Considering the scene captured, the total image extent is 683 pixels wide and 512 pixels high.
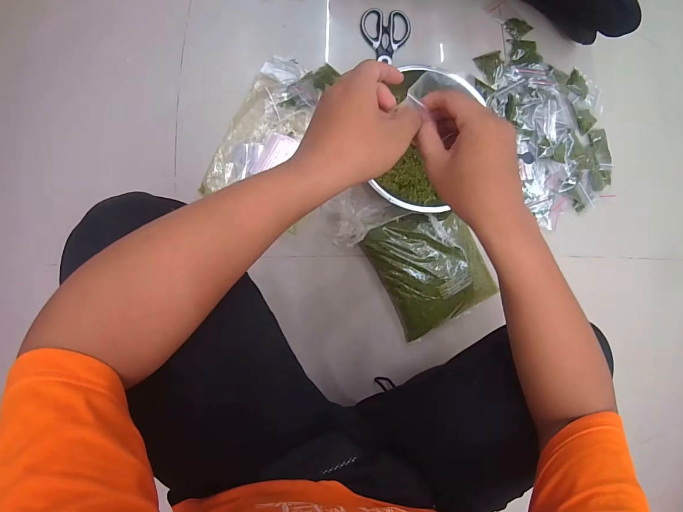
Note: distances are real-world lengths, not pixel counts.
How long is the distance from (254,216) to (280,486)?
0.884 feet

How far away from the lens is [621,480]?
0.620ft

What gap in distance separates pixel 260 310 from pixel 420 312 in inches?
12.35

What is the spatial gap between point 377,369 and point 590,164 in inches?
23.62

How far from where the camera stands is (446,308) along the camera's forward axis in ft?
1.92

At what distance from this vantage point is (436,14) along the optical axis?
550 mm

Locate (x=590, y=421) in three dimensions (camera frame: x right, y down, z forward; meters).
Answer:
(0.230, 0.149, 0.250)

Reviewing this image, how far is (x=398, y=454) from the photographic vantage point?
0.37 meters

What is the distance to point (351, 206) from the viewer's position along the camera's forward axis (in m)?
0.57

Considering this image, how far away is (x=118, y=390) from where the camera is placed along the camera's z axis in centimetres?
19.3

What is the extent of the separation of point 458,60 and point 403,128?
425mm

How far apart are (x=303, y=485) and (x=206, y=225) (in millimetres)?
267

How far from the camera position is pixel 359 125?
259 mm

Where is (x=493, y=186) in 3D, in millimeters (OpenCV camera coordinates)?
(119, -57, 264)

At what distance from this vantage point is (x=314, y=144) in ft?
0.87

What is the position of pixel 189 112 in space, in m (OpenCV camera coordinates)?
(-0.264, -0.252, 0.556)

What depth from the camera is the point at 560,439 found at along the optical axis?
0.26m

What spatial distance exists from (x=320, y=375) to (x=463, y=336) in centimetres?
27.9
